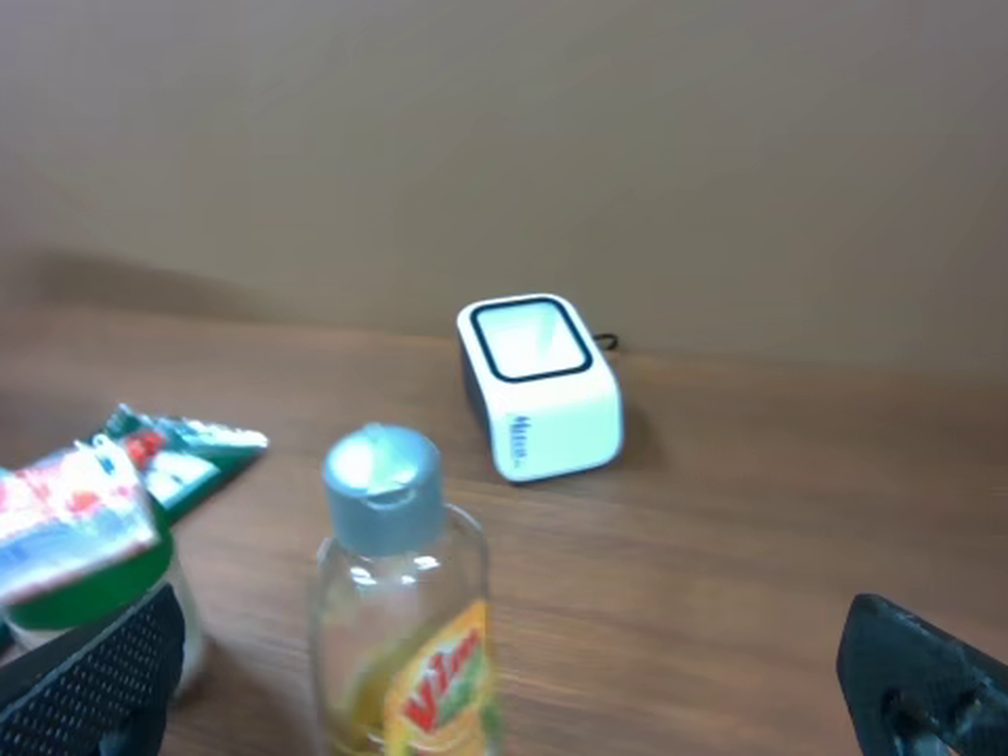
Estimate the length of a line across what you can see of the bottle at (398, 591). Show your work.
Physical size ≈ 5.1 cm
Endpoints: (311, 596), (485, 587)
Size in the image = sqrt((485 - 311)^2 + (596 - 587)^2) = 174 px
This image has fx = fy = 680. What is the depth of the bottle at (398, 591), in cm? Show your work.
Distance = focal length * physical size / size in the image = 680 * 5.1 / 174 = 19.9 cm
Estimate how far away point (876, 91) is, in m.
0.49
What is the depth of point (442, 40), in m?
0.56
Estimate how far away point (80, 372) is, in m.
0.64
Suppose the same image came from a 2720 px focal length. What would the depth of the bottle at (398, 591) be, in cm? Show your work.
Distance = focal length * physical size / size in the image = 2720 * 5.1 / 174 = 79.7 cm
